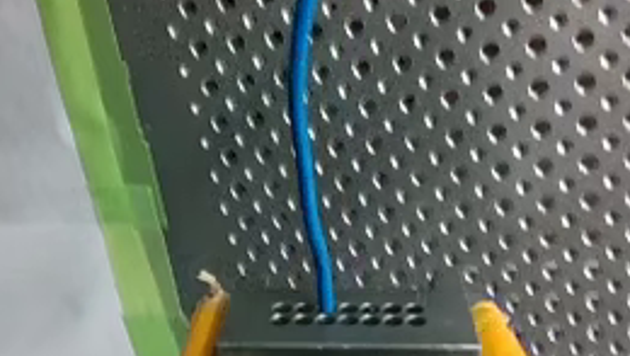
Comparing the spot at (195, 146) and the spot at (582, 85), the smaller distance from the camera belongs to the spot at (582, 85).
From the lens, the spot at (321, 153) is about 0.38 meters away.
In camera coordinates, the spot at (221, 270) has a depth of 0.42 meters.
Looking through the camera, the spot at (592, 207) is about 0.35 meters away.
Judging by eye, the spot at (347, 25) is 0.35 meters from the camera.
The distance from the camera to the spot at (473, 289) comes out to 0.39 meters.
